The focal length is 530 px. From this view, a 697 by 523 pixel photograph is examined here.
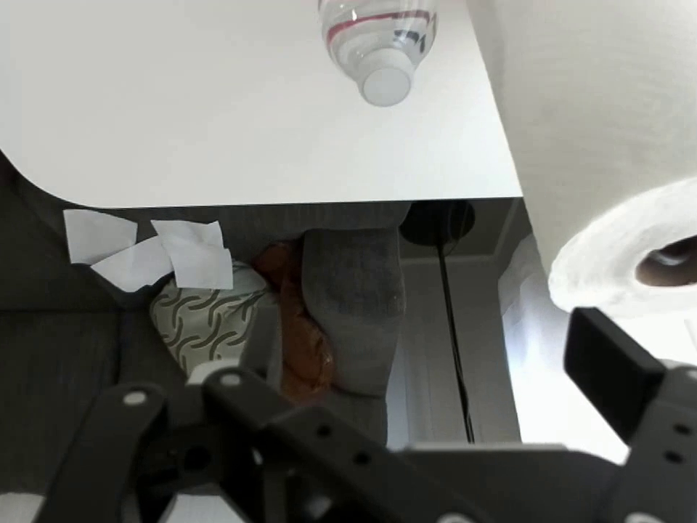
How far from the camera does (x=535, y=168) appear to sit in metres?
0.255

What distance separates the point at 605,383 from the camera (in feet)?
0.460

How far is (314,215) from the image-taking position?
49.16 inches

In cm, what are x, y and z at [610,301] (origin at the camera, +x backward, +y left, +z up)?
(-25.4, -12.2, -1.9)

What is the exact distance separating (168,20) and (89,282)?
119.0 centimetres

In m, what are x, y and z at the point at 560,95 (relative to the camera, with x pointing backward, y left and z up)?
(-0.243, -0.095, 0.074)

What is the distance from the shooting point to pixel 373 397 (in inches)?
62.51

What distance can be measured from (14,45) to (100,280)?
3.598 ft

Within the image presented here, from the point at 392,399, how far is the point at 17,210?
1.265 meters

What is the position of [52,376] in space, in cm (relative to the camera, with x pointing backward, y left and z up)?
(-155.1, 88.3, -34.4)

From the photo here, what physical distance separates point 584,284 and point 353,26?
174mm

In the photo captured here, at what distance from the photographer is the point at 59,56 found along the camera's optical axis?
1.534 feet

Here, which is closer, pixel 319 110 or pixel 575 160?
pixel 575 160

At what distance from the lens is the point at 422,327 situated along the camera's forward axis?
1952 millimetres

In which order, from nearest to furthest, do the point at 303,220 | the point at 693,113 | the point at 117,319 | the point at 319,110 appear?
the point at 693,113 → the point at 319,110 → the point at 303,220 → the point at 117,319

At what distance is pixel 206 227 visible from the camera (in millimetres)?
1307

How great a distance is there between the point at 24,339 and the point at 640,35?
70.41 inches

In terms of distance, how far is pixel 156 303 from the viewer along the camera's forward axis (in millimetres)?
1536

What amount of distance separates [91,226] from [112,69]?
90.3cm

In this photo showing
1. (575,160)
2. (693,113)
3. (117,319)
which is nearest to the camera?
(693,113)

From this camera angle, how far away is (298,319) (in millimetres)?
1430

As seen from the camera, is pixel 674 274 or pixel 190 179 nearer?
pixel 674 274

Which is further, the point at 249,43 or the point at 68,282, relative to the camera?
the point at 68,282
